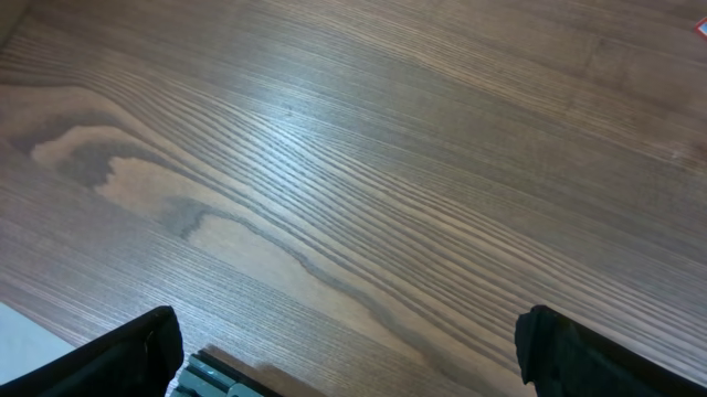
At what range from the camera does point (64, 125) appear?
0.412 m

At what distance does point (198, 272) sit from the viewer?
0.364 meters

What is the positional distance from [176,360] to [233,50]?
38.9 centimetres

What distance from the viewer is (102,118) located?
0.409m

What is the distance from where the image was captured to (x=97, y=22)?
434 millimetres

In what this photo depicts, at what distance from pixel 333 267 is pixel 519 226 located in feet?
0.601

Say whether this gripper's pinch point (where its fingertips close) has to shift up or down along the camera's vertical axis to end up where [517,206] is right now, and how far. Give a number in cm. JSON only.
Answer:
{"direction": "up", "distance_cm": 2.6}

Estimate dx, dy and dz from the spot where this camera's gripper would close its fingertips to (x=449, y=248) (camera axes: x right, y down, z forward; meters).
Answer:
(0.092, 0.014, 0.248)

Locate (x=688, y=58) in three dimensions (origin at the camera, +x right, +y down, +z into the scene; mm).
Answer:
(332, -139, 353)

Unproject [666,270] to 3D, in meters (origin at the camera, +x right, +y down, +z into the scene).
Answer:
(0.282, 0.065, 0.320)

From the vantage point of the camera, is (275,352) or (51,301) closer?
(275,352)

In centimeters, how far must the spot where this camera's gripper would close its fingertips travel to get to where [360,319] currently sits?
25.7

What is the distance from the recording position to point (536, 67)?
36.7cm

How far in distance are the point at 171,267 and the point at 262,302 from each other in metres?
0.104

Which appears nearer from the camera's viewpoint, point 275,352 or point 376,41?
point 275,352

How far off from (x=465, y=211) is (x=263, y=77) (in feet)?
0.851

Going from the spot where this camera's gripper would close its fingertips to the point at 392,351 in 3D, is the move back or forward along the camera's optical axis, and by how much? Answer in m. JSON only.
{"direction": "forward", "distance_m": 0.236}

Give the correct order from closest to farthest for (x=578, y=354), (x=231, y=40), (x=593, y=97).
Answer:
(x=578, y=354) < (x=593, y=97) < (x=231, y=40)

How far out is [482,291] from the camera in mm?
333

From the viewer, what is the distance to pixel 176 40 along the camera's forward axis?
1.370 ft

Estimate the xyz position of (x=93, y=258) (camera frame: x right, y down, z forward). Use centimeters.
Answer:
(-27.8, 6.3, 37.9)

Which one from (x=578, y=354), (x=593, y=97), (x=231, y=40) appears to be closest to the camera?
(x=578, y=354)

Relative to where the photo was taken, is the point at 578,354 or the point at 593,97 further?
the point at 593,97

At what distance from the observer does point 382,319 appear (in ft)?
1.107

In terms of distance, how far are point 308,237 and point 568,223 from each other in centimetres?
24.9

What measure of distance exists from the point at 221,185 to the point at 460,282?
26.0 cm

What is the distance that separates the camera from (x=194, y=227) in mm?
373
